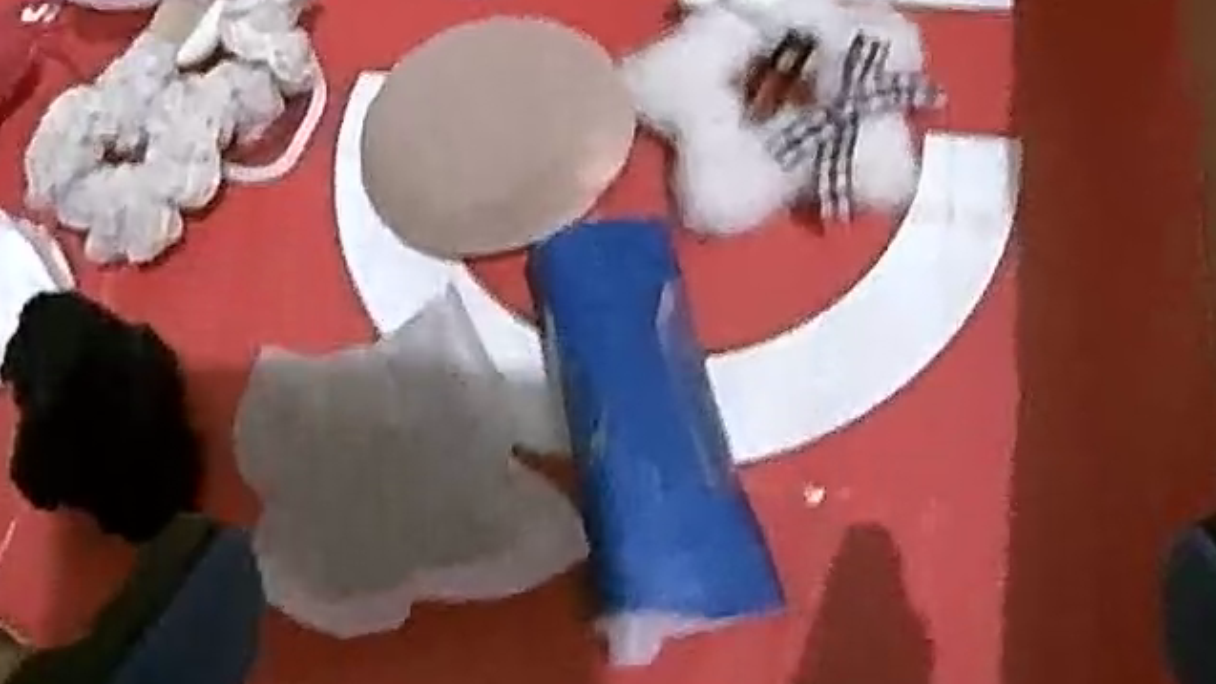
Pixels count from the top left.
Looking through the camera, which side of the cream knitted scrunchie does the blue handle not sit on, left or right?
left
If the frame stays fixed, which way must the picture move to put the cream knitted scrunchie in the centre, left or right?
right
